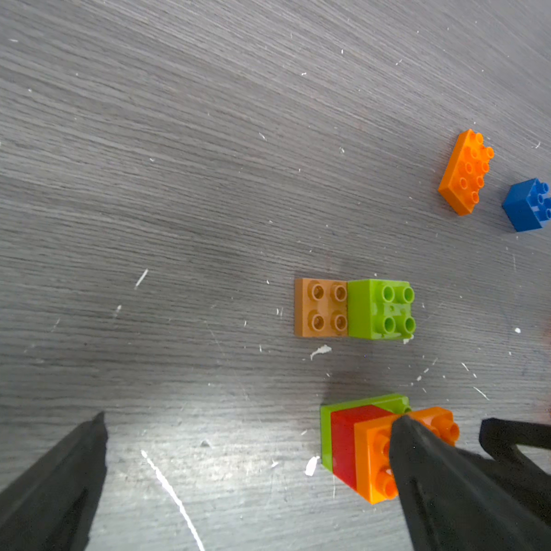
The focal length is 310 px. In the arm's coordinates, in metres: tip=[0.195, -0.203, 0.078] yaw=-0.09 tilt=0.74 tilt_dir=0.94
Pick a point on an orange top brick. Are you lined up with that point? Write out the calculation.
Orange top brick: pixel (370, 458)
Where the gripper would land if lowered vertically: (186, 392)
Gap right in the image ~ 0.081 m
Gap up in the image ~ -0.029 m
Image right, in the arm's axes = (cos(yaw), sin(yaw)) = (cos(-0.09), sin(-0.09)) = (0.996, -0.090)
Image up, in the arm's axes = (-sin(yaw), cos(yaw)) = (0.090, 0.996)
Move = gap right * image right + gap up * image up = 0.081 * (0.996, -0.090) + (-0.029) * (0.090, 0.996) = (0.078, -0.036) m
Goal = tip + move = (0.195, -0.203) + (0.078, -0.036) = (0.273, -0.239) m
Length of the move = sqrt(0.078**2 + (-0.036)**2) = 0.086 m
Lined up (within 0.02 m)? 0.086 >= 0.02, so no
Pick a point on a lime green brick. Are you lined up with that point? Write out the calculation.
Lime green brick: pixel (379, 310)
Where the gripper would land if lowered vertically: (186, 392)
Gap right in the image ~ 0.101 m
Gap up in the image ~ 0.037 m
Image right, in the arm's axes = (cos(yaw), sin(yaw)) = (cos(-0.09), sin(-0.09)) = (0.996, -0.090)
Image up, in the arm's axes = (-sin(yaw), cos(yaw)) = (0.090, 0.996)
Move = gap right * image right + gap up * image up = 0.101 * (0.996, -0.090) + 0.037 * (0.090, 0.996) = (0.104, 0.028) m
Goal = tip + move = (0.195, -0.203) + (0.104, 0.028) = (0.299, -0.175) m
Length of the move = sqrt(0.104**2 + 0.028**2) = 0.108 m
Lined up (within 0.02 m)? 0.108 >= 0.02, so no
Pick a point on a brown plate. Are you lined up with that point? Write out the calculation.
Brown plate: pixel (318, 307)
Where the gripper would land if lowered vertically: (186, 392)
Gap right in the image ~ 0.075 m
Gap up in the image ~ 0.040 m
Image right, in the arm's axes = (cos(yaw), sin(yaw)) = (cos(-0.09), sin(-0.09)) = (0.996, -0.090)
Image up, in the arm's axes = (-sin(yaw), cos(yaw)) = (0.090, 0.996)
Move = gap right * image right + gap up * image up = 0.075 * (0.996, -0.090) + 0.040 * (0.090, 0.996) = (0.078, 0.033) m
Goal = tip + move = (0.195, -0.203) + (0.078, 0.033) = (0.273, -0.170) m
Length of the move = sqrt(0.078**2 + 0.033**2) = 0.085 m
Lined up (within 0.02 m)? 0.085 >= 0.02, so no
